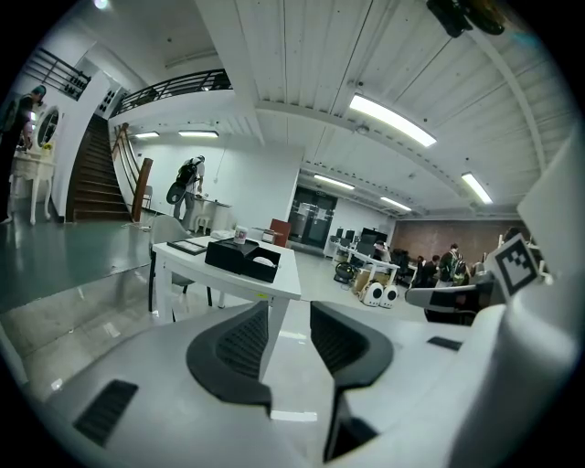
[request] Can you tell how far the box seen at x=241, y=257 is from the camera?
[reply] 0.456 meters
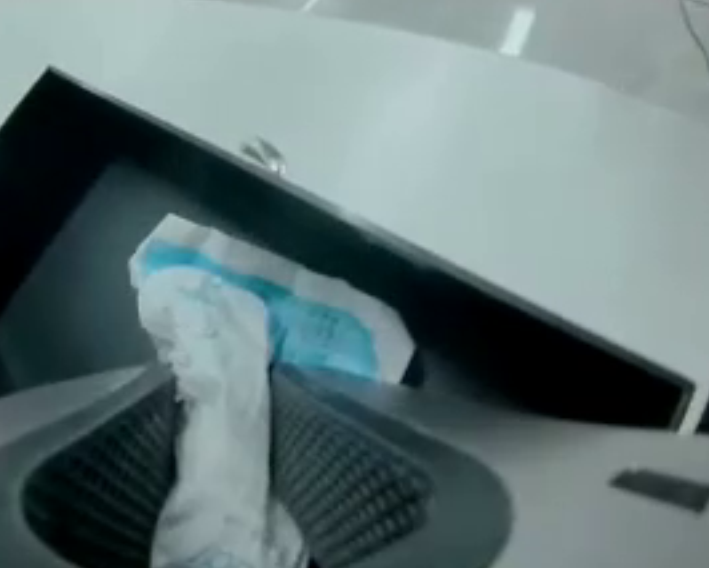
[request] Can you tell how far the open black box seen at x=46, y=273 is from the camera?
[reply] 0.167 meters
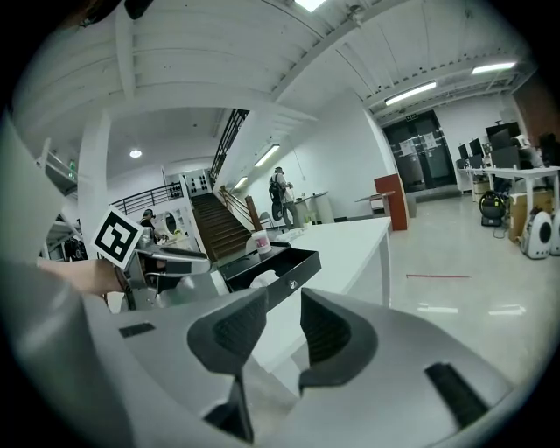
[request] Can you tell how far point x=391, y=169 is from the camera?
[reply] 2.354 meters
